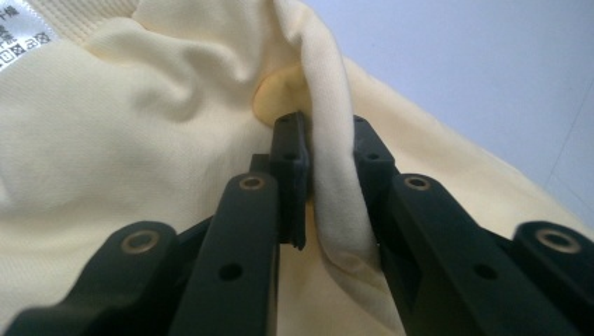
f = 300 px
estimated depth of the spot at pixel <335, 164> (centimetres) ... 8.8
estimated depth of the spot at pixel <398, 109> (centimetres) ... 15.7
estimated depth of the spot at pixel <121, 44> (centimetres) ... 12.3
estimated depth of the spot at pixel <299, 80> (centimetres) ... 11.4
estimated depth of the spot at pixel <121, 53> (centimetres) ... 12.4
